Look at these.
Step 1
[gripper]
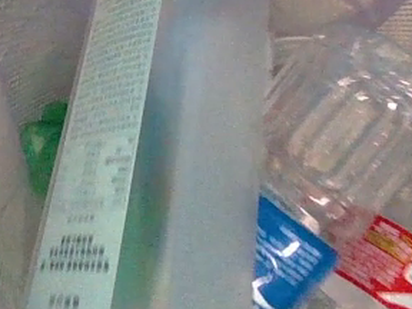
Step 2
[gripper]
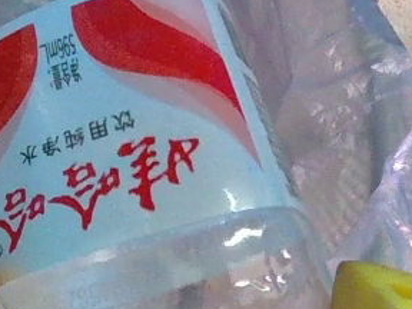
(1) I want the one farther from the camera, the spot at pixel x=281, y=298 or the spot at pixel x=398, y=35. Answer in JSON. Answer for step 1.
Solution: {"answer": "spot at pixel x=398, y=35"}
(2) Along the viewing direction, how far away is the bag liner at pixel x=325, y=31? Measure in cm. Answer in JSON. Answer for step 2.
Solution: {"answer_cm": 14.0}
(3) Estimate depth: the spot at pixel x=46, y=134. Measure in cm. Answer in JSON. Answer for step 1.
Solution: {"answer_cm": 26.6}
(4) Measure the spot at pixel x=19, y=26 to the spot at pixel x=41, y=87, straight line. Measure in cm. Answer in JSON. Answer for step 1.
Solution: {"answer_cm": 5.3}
